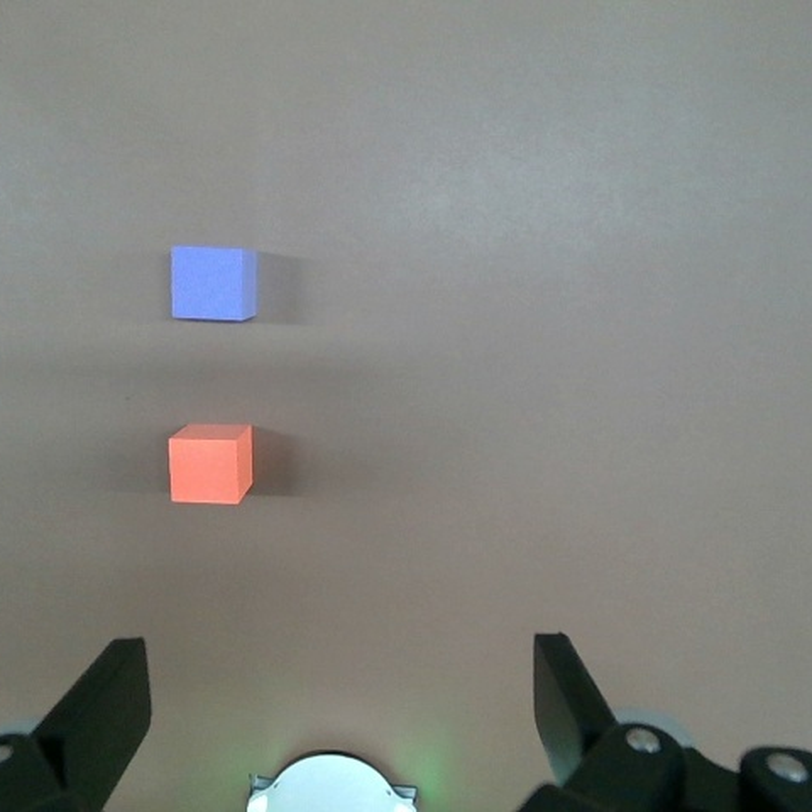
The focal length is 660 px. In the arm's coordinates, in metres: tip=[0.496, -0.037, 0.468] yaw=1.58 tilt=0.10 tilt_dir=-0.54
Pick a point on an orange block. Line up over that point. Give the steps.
Orange block: at (208, 455)
Going straight down, the gripper lands at: (394, 371)
Offset right in the picture ≈ -0.166 m
Offset up in the picture ≈ -0.066 m
Picture right, in the arm's axes = (cos(yaw), sin(yaw)) = (cos(1.58), sin(1.58)) = (-0.009, 1.000)
Picture up, in the arm's axes = (-sin(yaw), cos(yaw)) = (-1.000, -0.009)
Move = offset right × picture right + offset up × picture up = -0.166 × (-0.009, 1.000) + (-0.066) × (-1.000, -0.009) = (0.067, -0.165) m
Goal = tip + move = (0.496, -0.037) + (0.067, -0.165) = (0.563, -0.202) m
Length of the move = √(0.067² + (-0.165)²) = 0.178 m
Lined up to begin with (within 0.02 m)? 0.178 ≥ 0.02, so no
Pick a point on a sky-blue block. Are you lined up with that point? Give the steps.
Sky-blue block: at (213, 279)
Going straight down, the gripper lands at: (394, 371)
Offset right in the picture ≈ -0.150 m
Offset up in the picture ≈ 0.088 m
Picture right, in the arm's axes = (cos(yaw), sin(yaw)) = (cos(1.58), sin(1.58)) = (-0.009, 1.000)
Picture up, in the arm's axes = (-sin(yaw), cos(yaw)) = (-1.000, -0.009)
Move = offset right × picture right + offset up × picture up = -0.150 × (-0.009, 1.000) + 0.088 × (-1.000, -0.009) = (-0.087, -0.151) m
Goal = tip + move = (0.496, -0.037) + (-0.087, -0.151) = (0.409, -0.188) m
Length of the move = √((-0.087)² + (-0.151)²) = 0.174 m
Lined up (within 0.02 m)? 0.174 ≥ 0.02, so no
